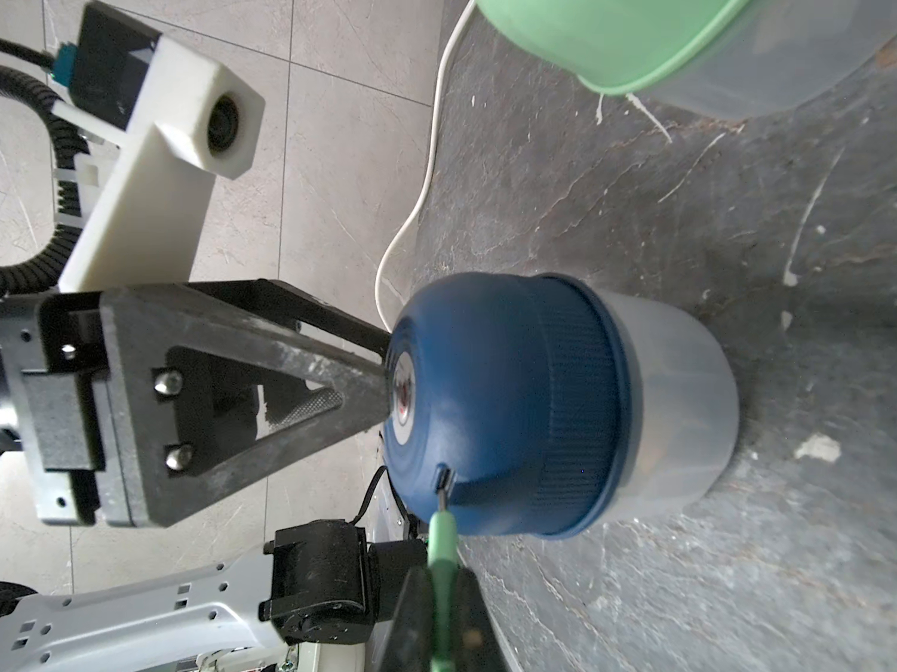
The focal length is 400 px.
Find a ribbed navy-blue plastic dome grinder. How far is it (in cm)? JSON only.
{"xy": [512, 409], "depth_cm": 10.6}
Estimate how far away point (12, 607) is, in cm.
31.2
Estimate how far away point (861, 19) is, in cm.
10.4
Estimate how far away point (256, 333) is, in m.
0.116
